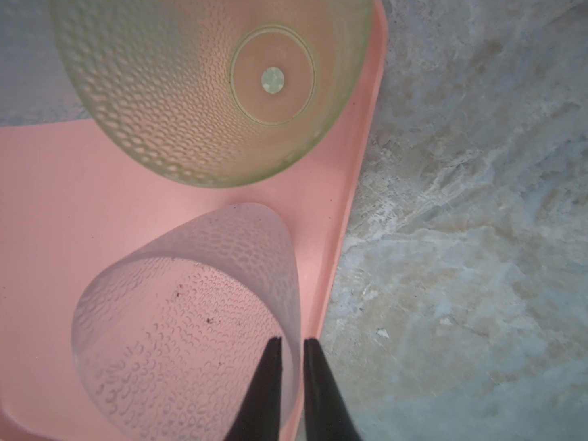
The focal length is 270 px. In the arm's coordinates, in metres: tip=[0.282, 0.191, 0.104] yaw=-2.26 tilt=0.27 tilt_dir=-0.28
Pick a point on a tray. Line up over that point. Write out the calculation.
Tray: at (53, 203)
Going straight down, the gripper lands at: (305, 249)
Error right in the image ~ -0.178 m
Error up in the image ~ 0.026 m
Image right, in the arm's axes = (cos(yaw), sin(yaw)) = (cos(-2.26), sin(-2.26)) = (-0.636, -0.772)
Image up, in the arm's axes = (-sin(yaw), cos(yaw)) = (0.772, -0.636)
Move = error right * image right + error up * image up = -0.178 * (-0.636, -0.772) + 0.026 * (0.772, -0.636) = (0.133, 0.121) m
New position = tip + move = (0.282, 0.191) + (0.133, 0.121) = (0.415, 0.312) m
Length of the move = sqrt(0.133**2 + 0.121**2) = 0.180 m
Already lined up (within 0.02 m)? 0.180 >= 0.02, so no
